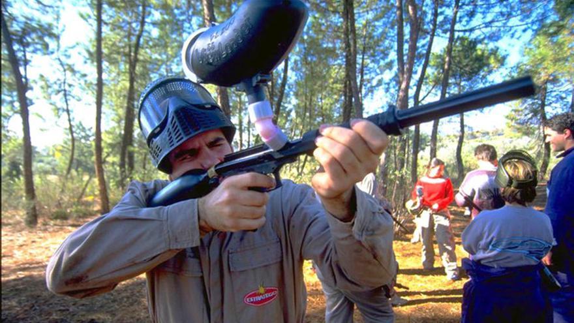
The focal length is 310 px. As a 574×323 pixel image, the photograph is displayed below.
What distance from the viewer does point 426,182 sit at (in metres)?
6.50

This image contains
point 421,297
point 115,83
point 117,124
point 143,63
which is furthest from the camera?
point 117,124

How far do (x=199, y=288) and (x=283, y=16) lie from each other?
1225 mm

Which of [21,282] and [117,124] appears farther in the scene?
[117,124]

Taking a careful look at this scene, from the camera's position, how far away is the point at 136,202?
1554mm

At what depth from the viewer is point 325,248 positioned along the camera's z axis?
1449 mm

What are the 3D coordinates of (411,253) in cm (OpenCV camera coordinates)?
(302, 223, 745)

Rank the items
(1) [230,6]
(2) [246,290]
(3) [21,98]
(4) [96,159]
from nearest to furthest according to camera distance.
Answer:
(2) [246,290] < (3) [21,98] < (1) [230,6] < (4) [96,159]

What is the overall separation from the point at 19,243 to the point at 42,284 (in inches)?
142

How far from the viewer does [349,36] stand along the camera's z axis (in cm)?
1127

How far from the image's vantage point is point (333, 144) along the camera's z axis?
1.05m

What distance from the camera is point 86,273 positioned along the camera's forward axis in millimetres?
1260

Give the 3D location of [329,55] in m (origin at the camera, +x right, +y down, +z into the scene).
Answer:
(2.25, -5.55, 16.12)

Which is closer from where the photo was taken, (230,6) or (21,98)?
(21,98)

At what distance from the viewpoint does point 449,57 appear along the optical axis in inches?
499

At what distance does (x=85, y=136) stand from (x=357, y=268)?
2574 cm

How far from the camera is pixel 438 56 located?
1852 cm

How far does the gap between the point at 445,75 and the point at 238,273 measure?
14.1m

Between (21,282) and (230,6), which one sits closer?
(21,282)

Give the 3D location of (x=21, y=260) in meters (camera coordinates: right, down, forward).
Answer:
(-6.58, 2.46, 7.61)

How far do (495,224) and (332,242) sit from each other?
88.8 inches

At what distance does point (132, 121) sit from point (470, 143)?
87.3ft

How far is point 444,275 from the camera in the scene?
6.22 meters
